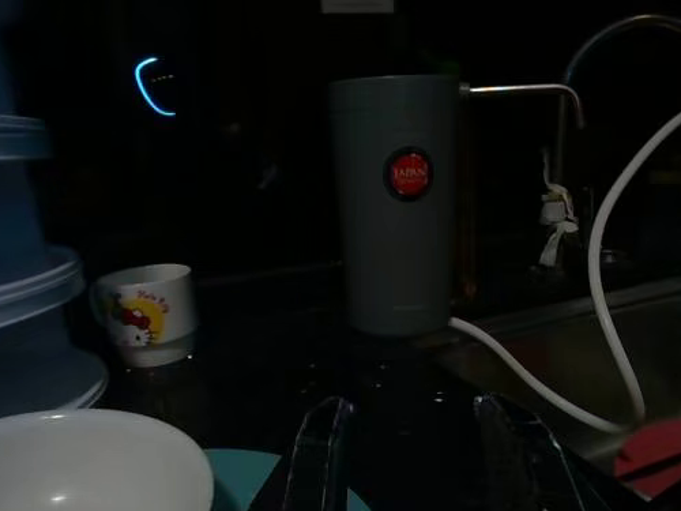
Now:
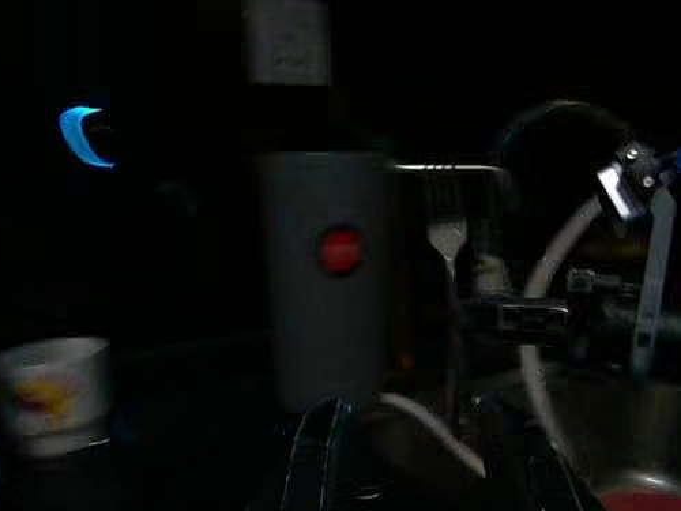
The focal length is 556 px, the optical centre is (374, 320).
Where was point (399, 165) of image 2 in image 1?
[467, 88]
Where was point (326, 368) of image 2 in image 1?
[395, 290]
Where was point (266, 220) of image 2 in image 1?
[337, 146]
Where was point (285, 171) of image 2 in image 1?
[355, 96]
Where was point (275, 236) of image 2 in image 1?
[346, 162]
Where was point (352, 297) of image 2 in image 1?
[420, 221]
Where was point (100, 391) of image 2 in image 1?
[189, 310]
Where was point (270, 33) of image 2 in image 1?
out of view
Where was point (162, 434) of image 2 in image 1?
[245, 350]
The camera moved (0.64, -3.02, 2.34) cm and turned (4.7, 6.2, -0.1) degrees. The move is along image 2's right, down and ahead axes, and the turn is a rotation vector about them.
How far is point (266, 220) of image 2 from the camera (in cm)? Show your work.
Match in image 1: (337, 146)
Lens distortion: small
With the camera's turn undone = (337, 146) rotated by (-4.7, -6.2, 0.1) degrees = (278, 193)
Shift in y = 193 - 220 = -27 px
Pixels from centre = 193 - 320 = -127 px
Depth = (focal length · move down - pixels from centre · move ahead) / shift = (556 · (-3.02) - (-127) · 2.34) / (-27) = (-1679.12 - (-297.18)) / (-27) = -1381.94 / (-27) = 51.2 cm
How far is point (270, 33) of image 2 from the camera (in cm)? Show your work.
Match in image 1: out of view, so can't triangulate
Estimated depth ≈ 53.2 cm
